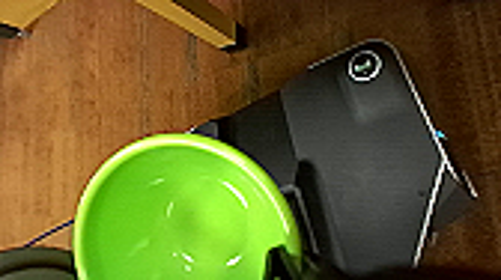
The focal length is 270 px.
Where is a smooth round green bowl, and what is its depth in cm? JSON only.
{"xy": [183, 218], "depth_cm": 17.0}
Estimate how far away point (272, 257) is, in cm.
12.9
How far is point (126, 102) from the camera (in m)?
1.330
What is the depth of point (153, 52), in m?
1.241
